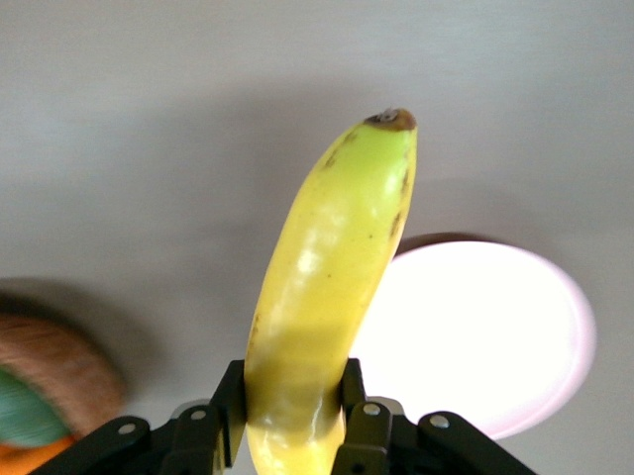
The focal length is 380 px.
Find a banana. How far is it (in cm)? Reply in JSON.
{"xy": [342, 230], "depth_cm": 11.3}
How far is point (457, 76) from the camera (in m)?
0.250
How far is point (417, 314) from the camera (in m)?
0.309
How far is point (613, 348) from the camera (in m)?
0.317
